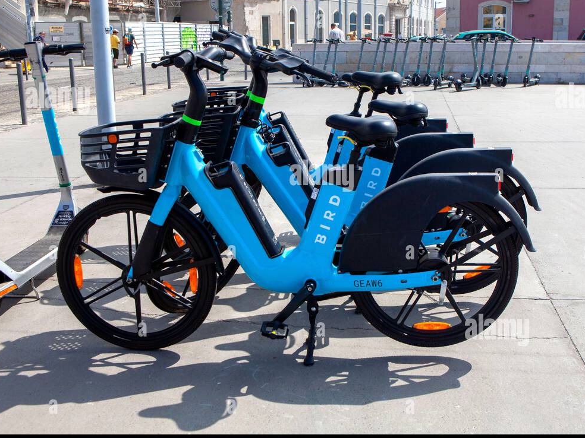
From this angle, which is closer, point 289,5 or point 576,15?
point 576,15

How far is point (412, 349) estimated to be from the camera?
315 cm

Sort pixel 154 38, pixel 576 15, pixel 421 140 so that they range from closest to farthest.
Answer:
pixel 421 140
pixel 576 15
pixel 154 38

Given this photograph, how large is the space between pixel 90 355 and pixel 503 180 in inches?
92.3

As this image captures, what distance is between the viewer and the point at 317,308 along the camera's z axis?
2975 millimetres

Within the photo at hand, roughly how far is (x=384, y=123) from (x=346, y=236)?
54 cm

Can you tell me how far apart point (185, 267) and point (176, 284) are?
1093mm

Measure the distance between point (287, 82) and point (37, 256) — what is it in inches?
612

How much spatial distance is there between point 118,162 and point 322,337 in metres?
1.32

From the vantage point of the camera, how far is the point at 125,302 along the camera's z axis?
12.3 ft

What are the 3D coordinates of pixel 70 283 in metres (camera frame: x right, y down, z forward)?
(-1.05, 0.31, 3.10)

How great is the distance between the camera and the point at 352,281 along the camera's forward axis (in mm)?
2928

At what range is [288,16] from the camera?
195 ft

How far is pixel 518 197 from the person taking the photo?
3617 millimetres

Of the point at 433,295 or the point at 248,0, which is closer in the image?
the point at 433,295

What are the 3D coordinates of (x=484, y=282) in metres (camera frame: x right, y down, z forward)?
(1.11, 0.37, 3.70)

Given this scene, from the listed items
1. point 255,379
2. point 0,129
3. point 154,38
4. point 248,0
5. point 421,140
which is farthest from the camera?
point 248,0

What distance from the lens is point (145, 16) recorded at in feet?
166

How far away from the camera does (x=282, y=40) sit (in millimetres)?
59036

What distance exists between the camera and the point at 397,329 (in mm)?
2957

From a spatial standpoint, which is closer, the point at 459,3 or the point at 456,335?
the point at 456,335

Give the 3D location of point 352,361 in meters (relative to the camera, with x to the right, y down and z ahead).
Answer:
(0.29, 0.67, 3.05)
